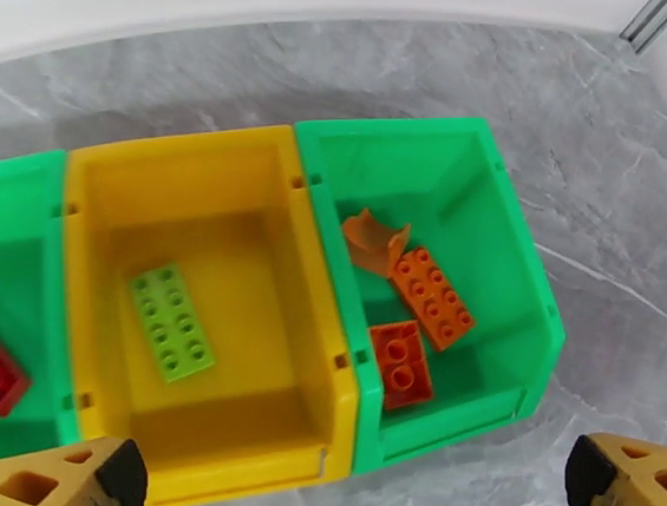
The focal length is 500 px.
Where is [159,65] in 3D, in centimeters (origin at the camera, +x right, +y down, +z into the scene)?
(-13.4, -14.1, 34.0)

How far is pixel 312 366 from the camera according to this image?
24.1 cm

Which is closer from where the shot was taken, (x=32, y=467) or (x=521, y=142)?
(x=32, y=467)

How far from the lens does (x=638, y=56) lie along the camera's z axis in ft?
1.78

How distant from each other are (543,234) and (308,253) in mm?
222

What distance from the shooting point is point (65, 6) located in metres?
0.32

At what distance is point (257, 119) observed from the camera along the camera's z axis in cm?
34.2

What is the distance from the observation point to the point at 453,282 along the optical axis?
32.8cm

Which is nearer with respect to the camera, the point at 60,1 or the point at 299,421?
the point at 299,421

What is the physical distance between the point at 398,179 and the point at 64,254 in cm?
21.0

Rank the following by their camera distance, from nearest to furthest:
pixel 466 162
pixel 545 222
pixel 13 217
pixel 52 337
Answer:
pixel 52 337, pixel 13 217, pixel 466 162, pixel 545 222

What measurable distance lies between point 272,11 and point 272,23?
26mm

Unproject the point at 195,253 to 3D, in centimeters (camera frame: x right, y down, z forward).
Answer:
(-8.4, 0.1, 29.4)

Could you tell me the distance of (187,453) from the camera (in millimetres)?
250

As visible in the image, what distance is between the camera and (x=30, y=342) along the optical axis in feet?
0.82

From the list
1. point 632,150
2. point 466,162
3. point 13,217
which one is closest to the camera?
point 13,217

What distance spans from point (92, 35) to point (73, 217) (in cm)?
22.7

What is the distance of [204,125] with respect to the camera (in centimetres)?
33.1

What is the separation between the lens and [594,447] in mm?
80

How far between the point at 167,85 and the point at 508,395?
0.31m

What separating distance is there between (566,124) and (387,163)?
9.12 inches

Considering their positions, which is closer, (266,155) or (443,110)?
(266,155)

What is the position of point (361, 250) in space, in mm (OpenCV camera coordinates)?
(17, -1, 293)
